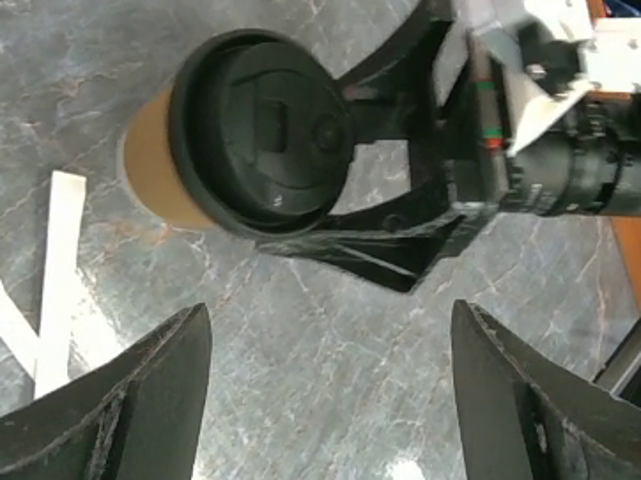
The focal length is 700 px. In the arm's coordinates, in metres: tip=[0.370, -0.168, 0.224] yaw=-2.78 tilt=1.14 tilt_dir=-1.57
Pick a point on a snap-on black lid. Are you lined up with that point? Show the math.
Snap-on black lid: pixel (268, 123)
Going straight down, the gripper lands at: (50, 325)
Error right in the picture ≈ 0.050 m
Error up in the picture ≈ 0.079 m
Picture right, in the arm's axes = (cos(yaw), sin(yaw)) = (cos(-2.78), sin(-2.78)) = (-0.935, -0.354)
Picture up, in the arm's axes = (-sin(yaw), cos(yaw)) = (0.354, -0.935)
Move = error right * picture right + error up * picture up = 0.050 * (-0.935, -0.354) + 0.079 * (0.354, -0.935) = (-0.019, -0.092) m
Goal = tip + move = (0.370, -0.168) + (-0.019, -0.092) = (0.351, -0.260) m
Length of the move = sqrt((-0.019)^2 + (-0.092)^2) = 0.094 m
Lined up (within 0.02 m)? 0.094 >= 0.02, so no
